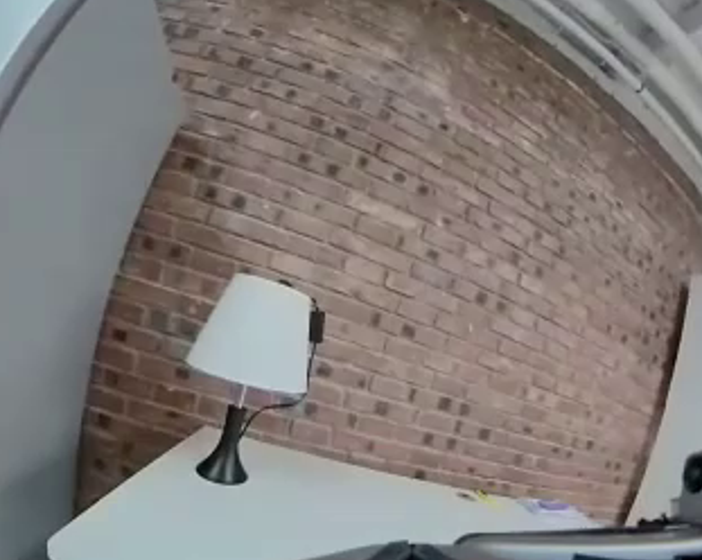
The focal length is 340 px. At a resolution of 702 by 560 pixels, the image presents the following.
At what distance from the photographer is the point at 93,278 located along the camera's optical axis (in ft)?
2.285

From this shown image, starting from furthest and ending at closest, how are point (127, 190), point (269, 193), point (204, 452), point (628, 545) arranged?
point (269, 193)
point (127, 190)
point (204, 452)
point (628, 545)

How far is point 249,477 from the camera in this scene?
59.7 centimetres

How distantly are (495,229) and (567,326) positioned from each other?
457mm

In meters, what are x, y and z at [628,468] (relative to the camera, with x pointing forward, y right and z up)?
(1.097, 1.286, -0.812)

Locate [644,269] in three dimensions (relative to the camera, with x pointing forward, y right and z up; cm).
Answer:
(124.1, 130.1, 12.3)

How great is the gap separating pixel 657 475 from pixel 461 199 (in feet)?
4.816

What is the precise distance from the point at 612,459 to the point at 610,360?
0.466 metres

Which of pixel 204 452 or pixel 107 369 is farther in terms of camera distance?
pixel 107 369

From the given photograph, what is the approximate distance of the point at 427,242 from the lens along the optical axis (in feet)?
3.382

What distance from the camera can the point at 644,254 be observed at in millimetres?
1255

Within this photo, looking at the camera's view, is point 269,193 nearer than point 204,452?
No

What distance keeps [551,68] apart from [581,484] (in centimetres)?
178.6

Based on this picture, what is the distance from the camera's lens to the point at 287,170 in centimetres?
98.4

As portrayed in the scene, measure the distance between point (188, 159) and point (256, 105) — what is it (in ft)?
0.804

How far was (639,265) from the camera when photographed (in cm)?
123.7

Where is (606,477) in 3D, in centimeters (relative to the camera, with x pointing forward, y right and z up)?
(106.1, 111.2, -81.3)

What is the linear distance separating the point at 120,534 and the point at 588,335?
1457 millimetres

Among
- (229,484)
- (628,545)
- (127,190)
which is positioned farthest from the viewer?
(127,190)

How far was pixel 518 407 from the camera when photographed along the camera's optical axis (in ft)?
3.322

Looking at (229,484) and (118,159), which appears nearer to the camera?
(229,484)

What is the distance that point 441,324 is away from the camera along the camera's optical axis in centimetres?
100.1

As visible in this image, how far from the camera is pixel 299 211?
0.971 metres
